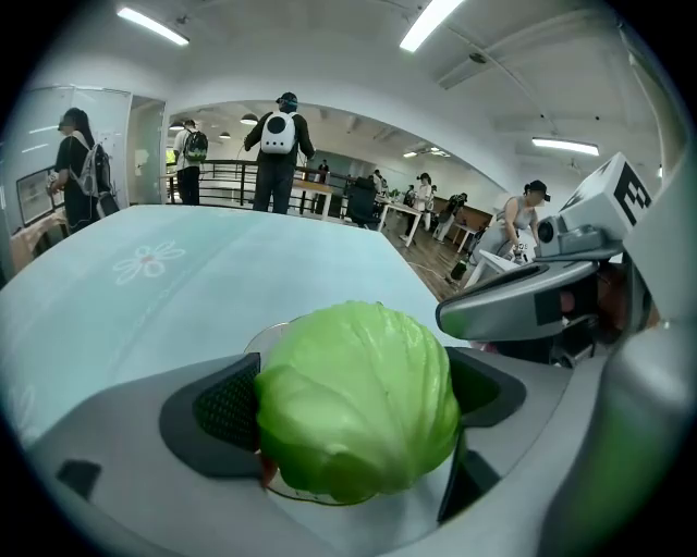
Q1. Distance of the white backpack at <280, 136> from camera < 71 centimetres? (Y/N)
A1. N

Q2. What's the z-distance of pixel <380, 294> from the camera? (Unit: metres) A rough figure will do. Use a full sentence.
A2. From the viewpoint of this photo, pixel <380, 294> is 0.28 metres away.

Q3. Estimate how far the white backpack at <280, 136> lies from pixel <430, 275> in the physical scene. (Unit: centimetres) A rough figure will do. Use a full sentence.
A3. The 3D distance between pixel <430, 275> and the white backpack at <280, 136> comes to 244 centimetres.

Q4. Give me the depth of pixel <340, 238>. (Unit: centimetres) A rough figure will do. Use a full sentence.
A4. In this image, the depth of pixel <340, 238> is roughly 47 centimetres.

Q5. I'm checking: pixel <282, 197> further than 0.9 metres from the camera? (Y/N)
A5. Y

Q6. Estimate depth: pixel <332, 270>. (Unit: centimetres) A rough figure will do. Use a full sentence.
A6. The distance from the camera to pixel <332, 270> is 31 centimetres.

